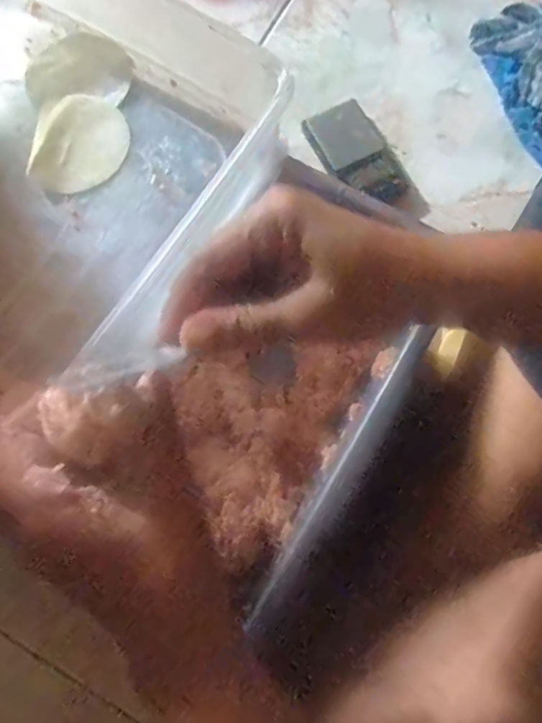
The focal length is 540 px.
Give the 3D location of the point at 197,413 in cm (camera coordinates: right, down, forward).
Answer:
(-5.2, 3.6, 37.7)

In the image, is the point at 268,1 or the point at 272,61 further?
the point at 268,1

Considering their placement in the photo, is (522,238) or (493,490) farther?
(493,490)

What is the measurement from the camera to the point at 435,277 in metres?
0.240

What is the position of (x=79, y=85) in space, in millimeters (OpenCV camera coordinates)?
(-137, -198, 386)

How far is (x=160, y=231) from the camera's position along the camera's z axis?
14.12 inches

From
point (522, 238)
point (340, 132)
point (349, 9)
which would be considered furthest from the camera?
point (349, 9)

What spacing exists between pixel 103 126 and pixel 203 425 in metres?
0.219

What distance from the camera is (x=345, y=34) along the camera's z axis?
21.75 inches

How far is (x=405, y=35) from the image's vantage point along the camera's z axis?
55.0cm

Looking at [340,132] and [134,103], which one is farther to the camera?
[340,132]

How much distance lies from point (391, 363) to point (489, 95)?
35.1cm

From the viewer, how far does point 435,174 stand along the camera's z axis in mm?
512

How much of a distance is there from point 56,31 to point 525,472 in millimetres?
463

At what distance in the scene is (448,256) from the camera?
9.65 inches

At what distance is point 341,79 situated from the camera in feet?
1.757

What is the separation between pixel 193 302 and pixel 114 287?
0.482 ft

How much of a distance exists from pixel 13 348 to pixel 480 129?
465mm

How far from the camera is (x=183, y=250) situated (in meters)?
0.360

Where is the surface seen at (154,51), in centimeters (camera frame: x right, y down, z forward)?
(-8.4, -22.5, 39.0)

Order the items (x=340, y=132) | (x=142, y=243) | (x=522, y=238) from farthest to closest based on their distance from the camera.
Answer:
(x=340, y=132) → (x=142, y=243) → (x=522, y=238)

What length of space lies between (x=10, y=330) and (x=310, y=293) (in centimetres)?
22.2

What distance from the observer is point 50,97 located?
381mm
